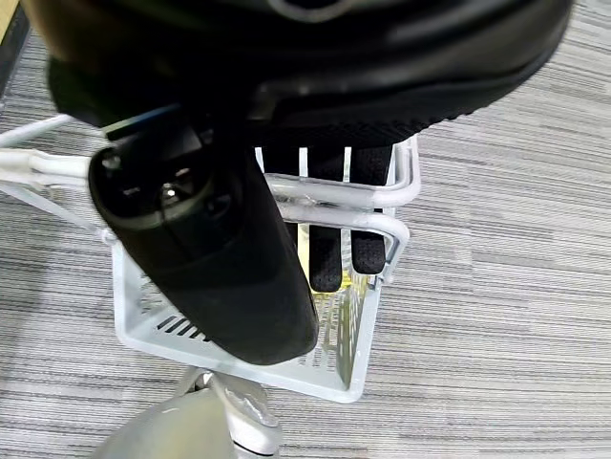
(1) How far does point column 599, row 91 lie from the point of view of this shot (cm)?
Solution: 86.0 cm
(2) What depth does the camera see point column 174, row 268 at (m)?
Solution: 0.061 m
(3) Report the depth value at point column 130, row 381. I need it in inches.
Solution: 21.3 in
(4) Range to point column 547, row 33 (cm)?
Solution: 4.7 cm
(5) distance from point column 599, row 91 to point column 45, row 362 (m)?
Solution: 1.569 m
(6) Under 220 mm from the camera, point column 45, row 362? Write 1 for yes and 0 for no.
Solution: 0
